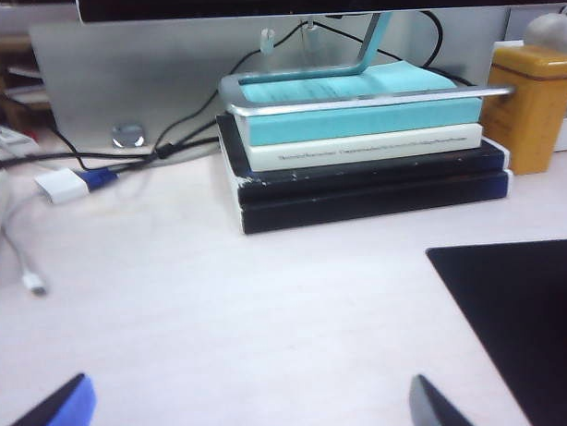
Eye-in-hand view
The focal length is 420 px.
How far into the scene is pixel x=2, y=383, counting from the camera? approximately 267 mm
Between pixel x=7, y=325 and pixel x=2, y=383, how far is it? approximately 54 mm
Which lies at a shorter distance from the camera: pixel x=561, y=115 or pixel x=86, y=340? pixel x=86, y=340
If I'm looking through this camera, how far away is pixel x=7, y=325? approximately 310 mm
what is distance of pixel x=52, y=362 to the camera approximately 280 mm
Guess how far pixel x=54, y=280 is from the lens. approximately 351 mm
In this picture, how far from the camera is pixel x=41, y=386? approximately 265 mm
